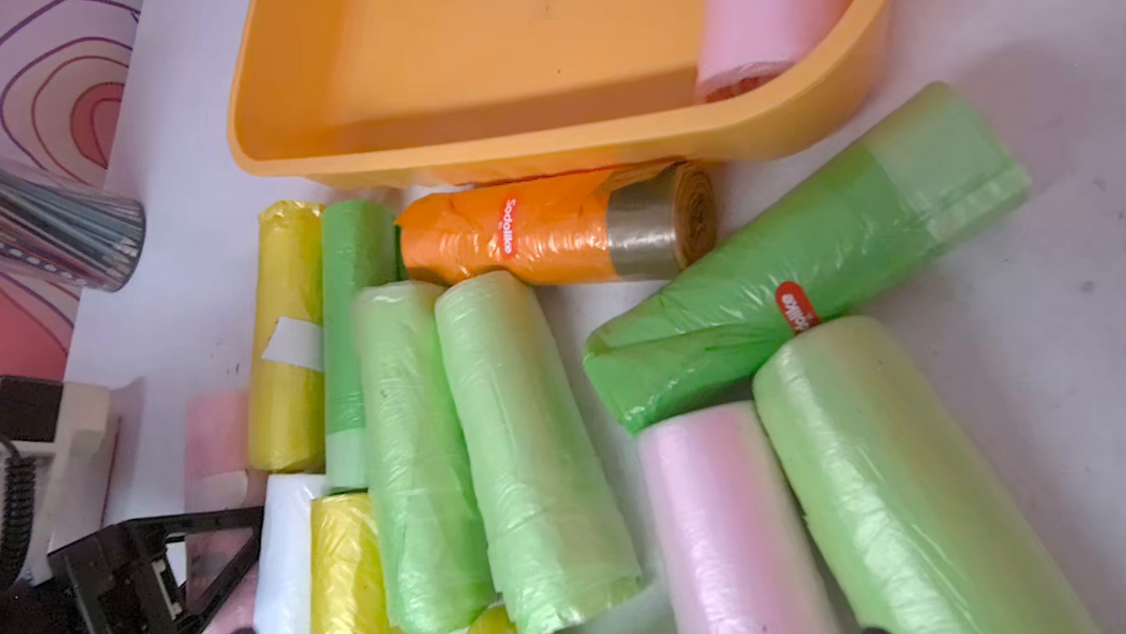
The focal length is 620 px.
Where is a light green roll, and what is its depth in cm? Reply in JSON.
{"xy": [558, 535], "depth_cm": 23.2}
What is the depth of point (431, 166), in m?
0.271
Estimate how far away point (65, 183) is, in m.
0.537
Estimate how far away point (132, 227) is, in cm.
56.2
